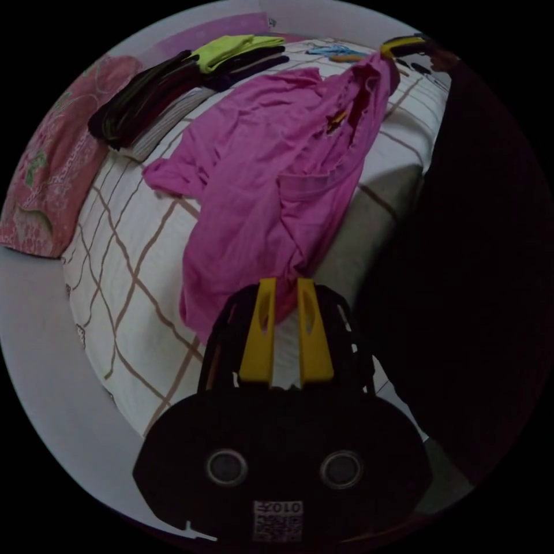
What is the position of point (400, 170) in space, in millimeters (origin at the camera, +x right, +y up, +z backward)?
(219, 202, -199)

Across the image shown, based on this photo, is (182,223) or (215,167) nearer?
(215,167)

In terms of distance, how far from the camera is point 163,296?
24.8cm

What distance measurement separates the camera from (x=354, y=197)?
21.0 centimetres

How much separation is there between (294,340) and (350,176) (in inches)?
10.23

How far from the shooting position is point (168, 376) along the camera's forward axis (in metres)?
0.249

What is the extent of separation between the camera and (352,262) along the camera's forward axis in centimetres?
21.4

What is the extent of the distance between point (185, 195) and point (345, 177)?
0.280 meters

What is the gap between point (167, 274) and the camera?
24.7 cm

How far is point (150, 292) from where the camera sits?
0.252 metres

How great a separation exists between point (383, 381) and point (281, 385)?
1.208 meters

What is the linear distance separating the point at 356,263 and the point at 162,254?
329 mm

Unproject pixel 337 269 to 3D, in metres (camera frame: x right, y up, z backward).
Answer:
(0.082, 0.018, -0.215)

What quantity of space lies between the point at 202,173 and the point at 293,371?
347 mm

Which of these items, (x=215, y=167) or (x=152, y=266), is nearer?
(x=215, y=167)

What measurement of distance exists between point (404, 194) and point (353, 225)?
130 millimetres

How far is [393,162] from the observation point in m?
0.199

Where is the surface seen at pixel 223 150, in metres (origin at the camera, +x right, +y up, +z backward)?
(-0.099, 0.233, -0.219)

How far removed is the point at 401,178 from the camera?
20.1 centimetres

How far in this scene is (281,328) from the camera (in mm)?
220
